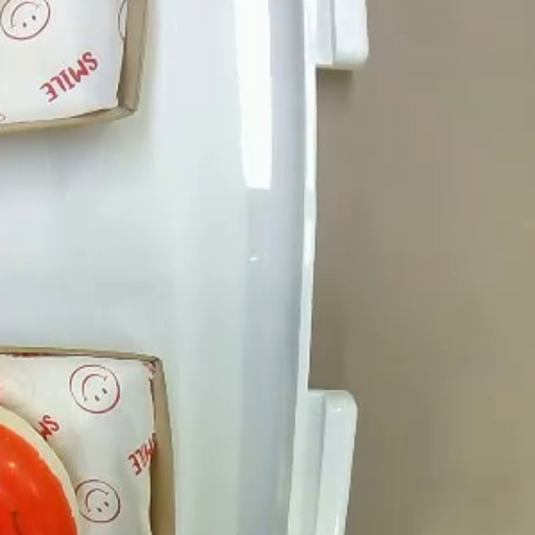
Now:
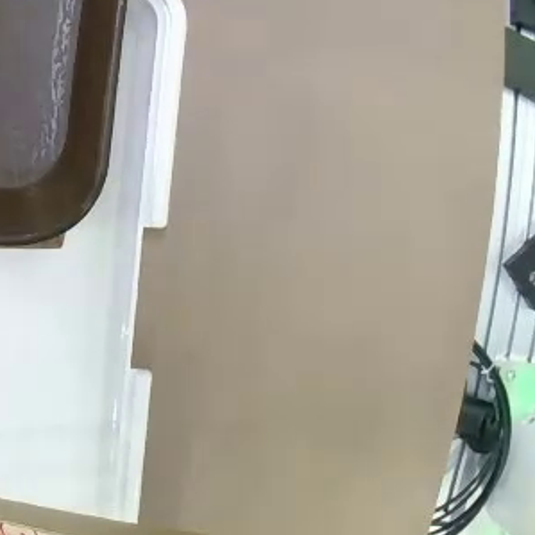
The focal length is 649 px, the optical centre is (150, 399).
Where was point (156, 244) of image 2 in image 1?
[337, 115]
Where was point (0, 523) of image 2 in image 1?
moved
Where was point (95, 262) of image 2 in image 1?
[211, 159]
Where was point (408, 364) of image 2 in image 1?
out of view
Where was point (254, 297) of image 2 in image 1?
out of view
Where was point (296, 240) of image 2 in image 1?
out of view
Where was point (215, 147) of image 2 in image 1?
out of view
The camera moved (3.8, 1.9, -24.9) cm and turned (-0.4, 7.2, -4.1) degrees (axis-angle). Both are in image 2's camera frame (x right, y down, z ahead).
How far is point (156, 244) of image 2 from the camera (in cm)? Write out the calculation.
In image 1: (337, 115)
Lens distortion: too large to triangulate
Depth by eye ≈ 44.5 cm
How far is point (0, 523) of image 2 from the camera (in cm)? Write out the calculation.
In image 1: it moved, so can't triangulate
Depth by eye ≈ 16.2 cm
